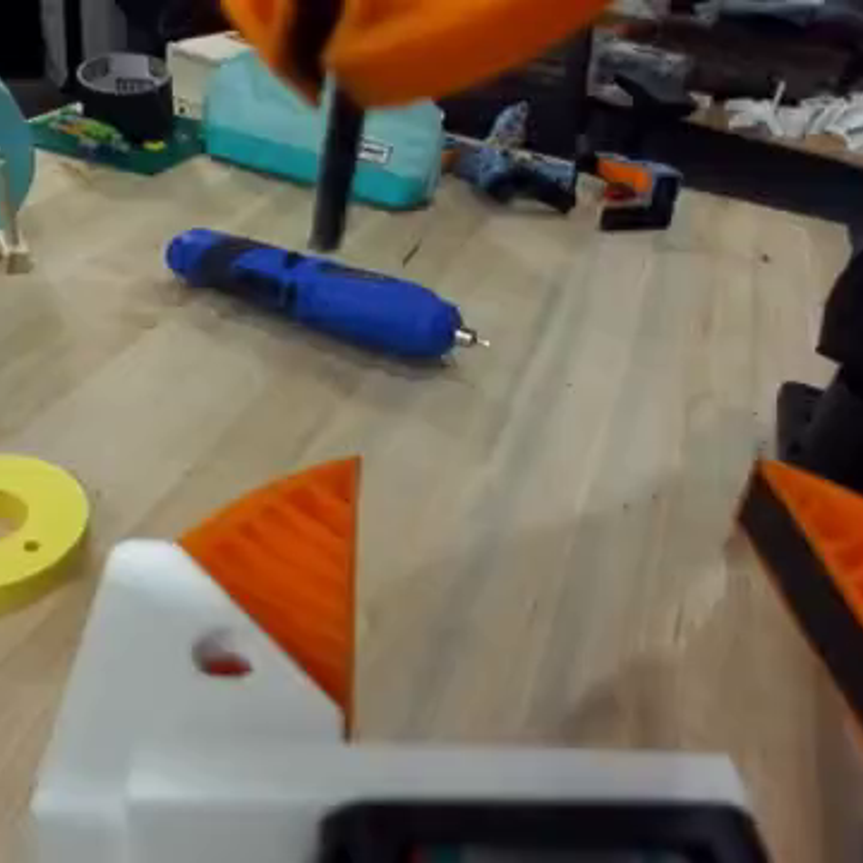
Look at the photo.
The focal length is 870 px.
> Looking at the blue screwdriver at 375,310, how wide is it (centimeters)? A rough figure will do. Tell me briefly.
Probably around 4 centimeters.
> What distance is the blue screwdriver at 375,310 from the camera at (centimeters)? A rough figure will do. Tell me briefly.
It's 54 centimeters away.
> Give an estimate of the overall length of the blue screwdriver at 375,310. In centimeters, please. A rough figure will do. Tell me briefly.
22 centimeters end to end.
